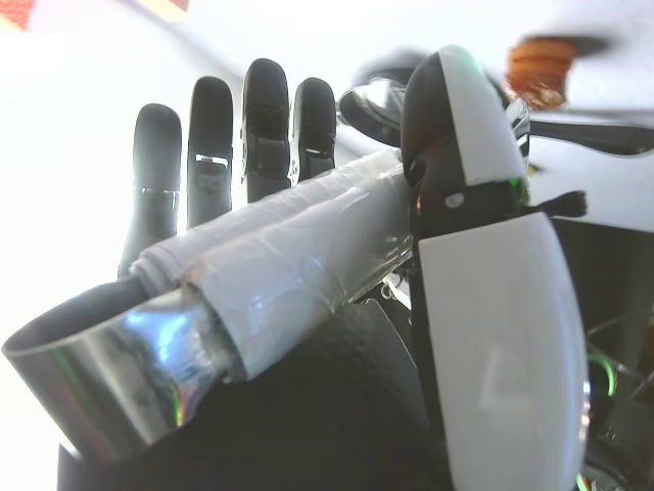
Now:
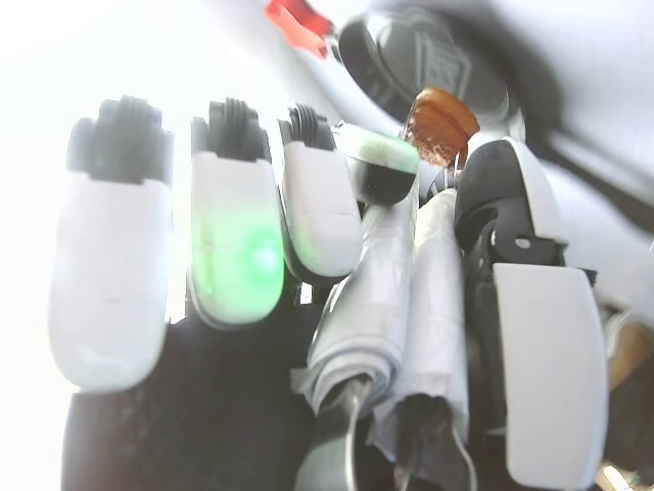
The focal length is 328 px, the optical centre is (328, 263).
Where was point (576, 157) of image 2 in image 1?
[532, 114]
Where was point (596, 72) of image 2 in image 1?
[499, 55]
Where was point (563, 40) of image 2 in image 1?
[468, 47]
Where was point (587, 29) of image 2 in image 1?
[475, 35]
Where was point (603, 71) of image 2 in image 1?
[503, 53]
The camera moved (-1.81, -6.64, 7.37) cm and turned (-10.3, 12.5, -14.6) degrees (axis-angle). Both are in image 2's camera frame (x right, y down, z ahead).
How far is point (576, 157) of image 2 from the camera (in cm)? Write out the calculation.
In image 1: (532, 114)
Lens distortion: too large to triangulate
Estimated depth: about 21.0 cm
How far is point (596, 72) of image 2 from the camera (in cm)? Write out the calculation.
In image 1: (499, 55)
Lens distortion: too large to triangulate
Estimated depth: about 15.0 cm
